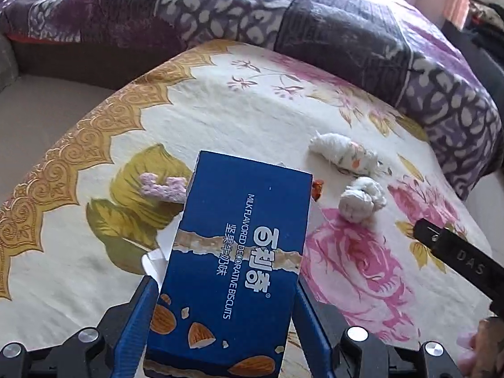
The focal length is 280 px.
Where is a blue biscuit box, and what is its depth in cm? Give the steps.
Pixel: (224, 305)
Opposite edges: (168, 263), (295, 289)
Apparent size = √((295 − 168)² + (289 − 263)²) = 130 px
True size ≈ 5.3 cm
Distance from the camera = focal length × true size / apparent size = 280 × 5.3 / 130 = 11.4 cm
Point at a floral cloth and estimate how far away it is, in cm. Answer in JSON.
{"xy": [58, 255], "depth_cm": 22.9}
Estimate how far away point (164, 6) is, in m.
0.48
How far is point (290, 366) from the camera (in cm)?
19.6
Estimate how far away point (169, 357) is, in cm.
10.1
